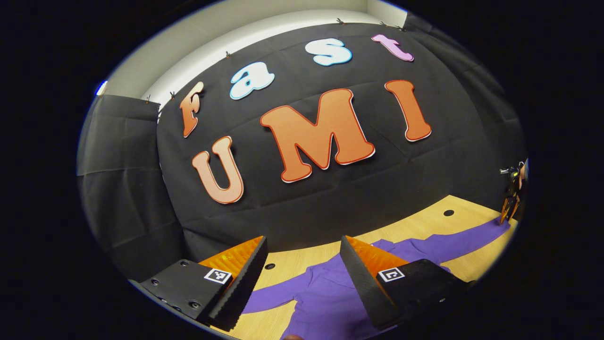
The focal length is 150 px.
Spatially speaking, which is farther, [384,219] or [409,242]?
[384,219]

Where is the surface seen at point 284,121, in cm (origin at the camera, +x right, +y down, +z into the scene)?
(-3.2, -10.8, 25.9)

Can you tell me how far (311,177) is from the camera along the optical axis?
278 millimetres

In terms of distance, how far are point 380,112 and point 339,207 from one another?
0.223m

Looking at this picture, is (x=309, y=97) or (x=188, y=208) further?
(x=188, y=208)

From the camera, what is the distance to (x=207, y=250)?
377 mm

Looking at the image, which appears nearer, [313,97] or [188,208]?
[313,97]

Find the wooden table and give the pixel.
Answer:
(424,222)

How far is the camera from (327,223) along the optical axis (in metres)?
0.304

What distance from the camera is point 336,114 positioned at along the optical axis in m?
0.242

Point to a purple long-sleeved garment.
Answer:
(325,292)

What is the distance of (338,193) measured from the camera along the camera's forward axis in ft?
0.919

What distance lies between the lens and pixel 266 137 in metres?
0.275

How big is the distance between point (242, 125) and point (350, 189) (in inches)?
10.15

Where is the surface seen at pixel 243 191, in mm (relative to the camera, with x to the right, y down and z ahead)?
(-127, 43, 310)

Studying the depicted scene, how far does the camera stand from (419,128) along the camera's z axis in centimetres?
22.1

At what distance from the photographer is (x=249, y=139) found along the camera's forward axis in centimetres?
28.2

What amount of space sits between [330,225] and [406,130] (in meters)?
0.272

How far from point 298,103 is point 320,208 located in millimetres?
233
